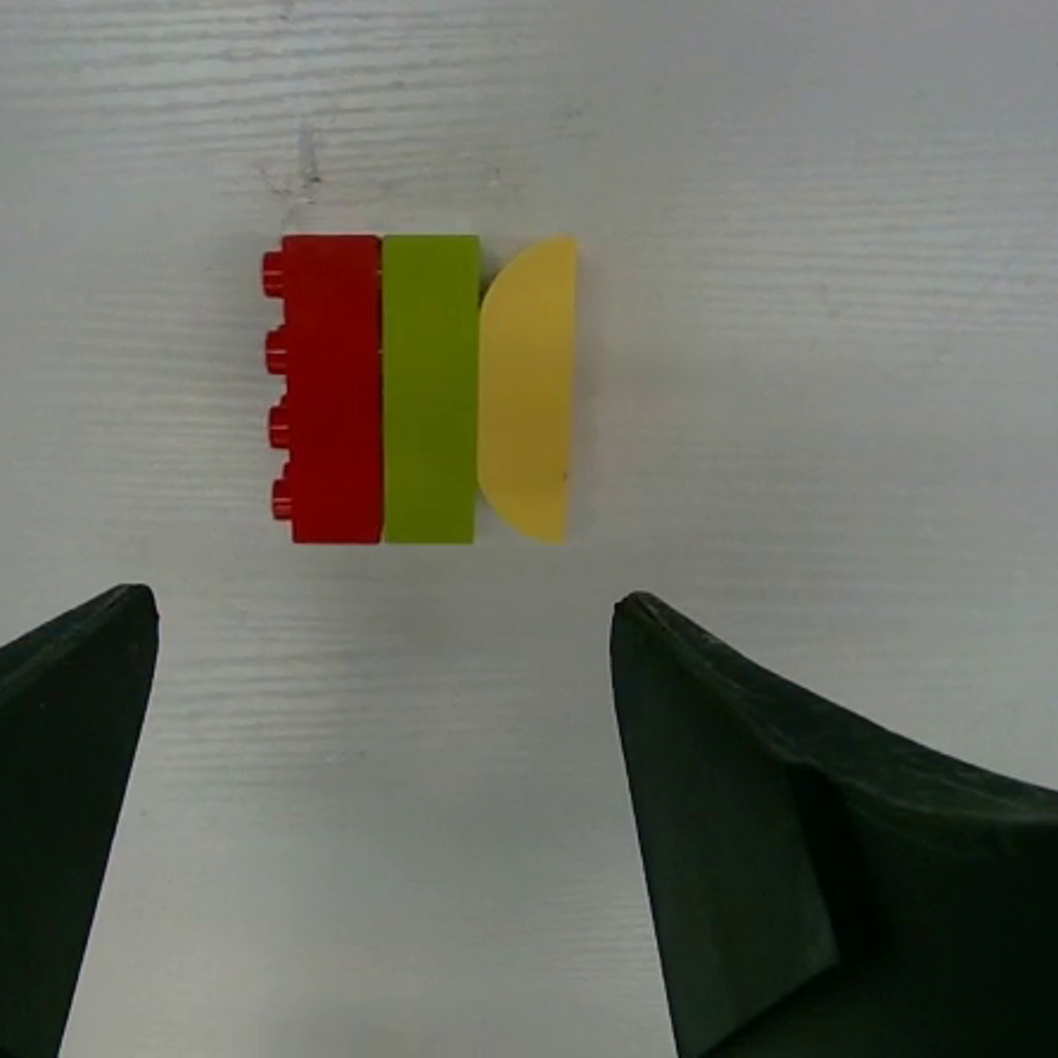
Input: Quick one: the lime green brick at [432, 273] narrower than 0.3 inches? (Y/N)
Output: N
Input: Which way, right or left, should the red lego at [328, 276] be shifted to be centred horizontally in the image?
Output: right
Input: Is the red lego at [328, 276] too wide to fit in a gripper that opens to 2 inches? (Y/N)
Output: N
